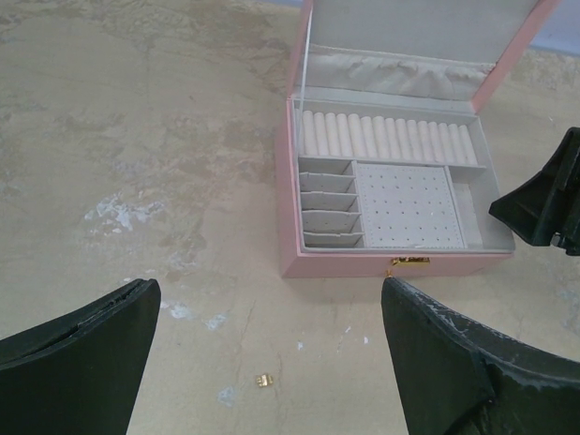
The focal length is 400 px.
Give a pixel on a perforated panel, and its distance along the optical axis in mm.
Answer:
(408, 206), 407 mm

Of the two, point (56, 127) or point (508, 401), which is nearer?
point (508, 401)

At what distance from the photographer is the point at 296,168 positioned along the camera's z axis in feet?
1.28

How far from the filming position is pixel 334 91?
1.367ft

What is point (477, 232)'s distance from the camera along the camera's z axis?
428mm

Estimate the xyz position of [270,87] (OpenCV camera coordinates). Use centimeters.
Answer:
(-2.6, -16.8, 52.2)

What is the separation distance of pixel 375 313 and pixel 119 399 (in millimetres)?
350

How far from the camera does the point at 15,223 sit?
391mm

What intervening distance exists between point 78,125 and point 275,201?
0.773ft

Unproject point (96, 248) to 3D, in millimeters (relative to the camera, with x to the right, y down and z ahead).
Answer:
(-193, 31, 398)

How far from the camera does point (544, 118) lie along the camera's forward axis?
2.010ft

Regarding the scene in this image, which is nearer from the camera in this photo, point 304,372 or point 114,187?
point 304,372

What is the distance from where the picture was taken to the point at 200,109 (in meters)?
0.49

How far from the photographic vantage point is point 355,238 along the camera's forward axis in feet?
1.27

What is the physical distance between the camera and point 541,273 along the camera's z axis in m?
0.50

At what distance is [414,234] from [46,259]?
1.177ft

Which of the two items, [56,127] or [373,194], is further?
[56,127]

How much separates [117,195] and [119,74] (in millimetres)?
161
